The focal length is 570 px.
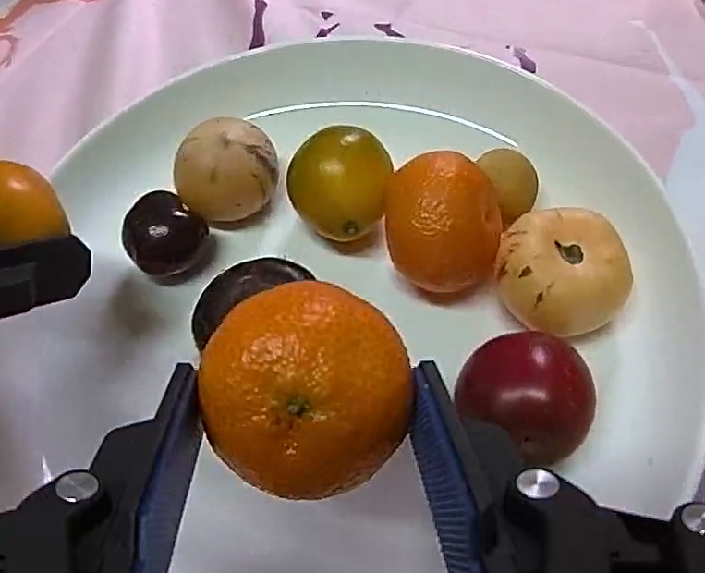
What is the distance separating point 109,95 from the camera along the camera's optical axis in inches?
11.06

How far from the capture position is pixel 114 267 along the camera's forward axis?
0.708 ft

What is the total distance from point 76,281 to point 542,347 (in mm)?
129

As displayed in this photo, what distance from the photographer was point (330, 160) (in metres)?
0.192

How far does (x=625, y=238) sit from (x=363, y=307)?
0.386 ft

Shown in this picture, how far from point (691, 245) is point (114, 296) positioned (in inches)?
8.38

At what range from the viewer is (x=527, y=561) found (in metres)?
0.068

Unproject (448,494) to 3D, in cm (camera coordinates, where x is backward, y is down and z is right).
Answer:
(-8.7, 3.4, 1.6)

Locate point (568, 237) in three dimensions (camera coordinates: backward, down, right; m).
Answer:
(-0.172, -0.014, 0.069)

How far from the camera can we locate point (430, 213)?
0.173 meters

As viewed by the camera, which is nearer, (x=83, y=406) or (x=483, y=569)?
(x=483, y=569)

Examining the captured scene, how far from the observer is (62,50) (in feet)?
1.059

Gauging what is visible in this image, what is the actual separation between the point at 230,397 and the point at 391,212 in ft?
0.314

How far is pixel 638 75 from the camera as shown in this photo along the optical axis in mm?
259

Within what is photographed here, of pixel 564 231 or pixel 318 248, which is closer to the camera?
pixel 564 231

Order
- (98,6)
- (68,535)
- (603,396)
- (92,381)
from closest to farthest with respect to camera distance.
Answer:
(68,535)
(603,396)
(92,381)
(98,6)

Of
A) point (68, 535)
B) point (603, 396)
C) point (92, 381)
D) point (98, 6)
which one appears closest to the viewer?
point (68, 535)

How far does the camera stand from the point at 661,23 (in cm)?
28.0

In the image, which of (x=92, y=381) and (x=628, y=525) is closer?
(x=628, y=525)

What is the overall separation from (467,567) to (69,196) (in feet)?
0.684

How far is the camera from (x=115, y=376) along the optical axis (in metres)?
0.193

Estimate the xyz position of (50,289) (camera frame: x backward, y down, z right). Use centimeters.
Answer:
(-13.7, 0.2, -8.0)

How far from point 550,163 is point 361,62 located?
93 mm
